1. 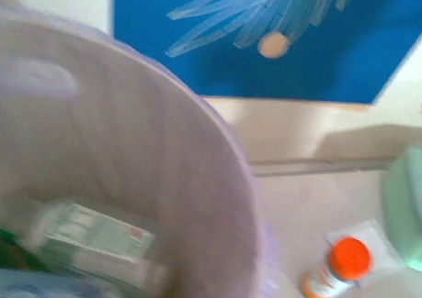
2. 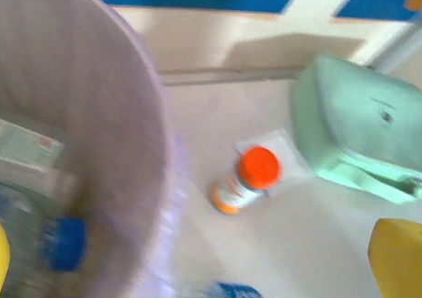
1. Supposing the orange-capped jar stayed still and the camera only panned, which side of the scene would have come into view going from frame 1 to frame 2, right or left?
Right
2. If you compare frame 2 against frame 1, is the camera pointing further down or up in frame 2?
Down
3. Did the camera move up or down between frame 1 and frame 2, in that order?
Down
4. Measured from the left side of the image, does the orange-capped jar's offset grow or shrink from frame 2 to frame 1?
Grow
